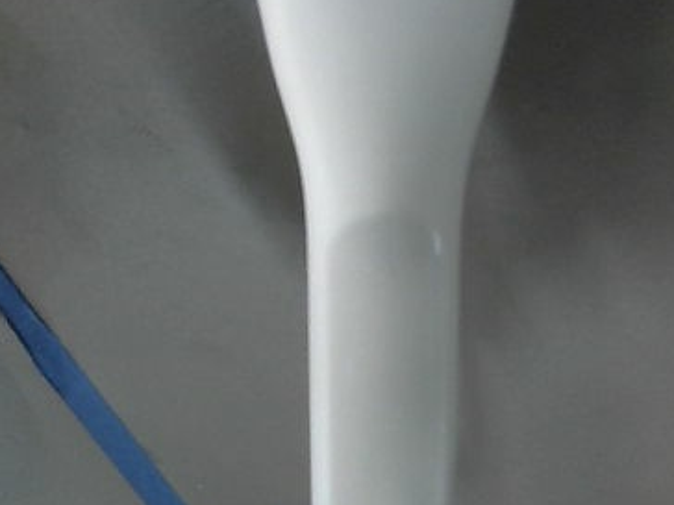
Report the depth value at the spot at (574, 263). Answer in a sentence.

The camera's distance to the spot at (574, 263) comes out to 18.7 cm.

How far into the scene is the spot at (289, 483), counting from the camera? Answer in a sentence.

Judging by eye, the spot at (289, 483) is 22.8 cm from the camera.

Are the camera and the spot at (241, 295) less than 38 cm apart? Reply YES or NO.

YES

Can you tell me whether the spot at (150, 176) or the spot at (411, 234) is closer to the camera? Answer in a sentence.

Of the spot at (150, 176) and the spot at (411, 234), the lower depth value goes to the spot at (411, 234).

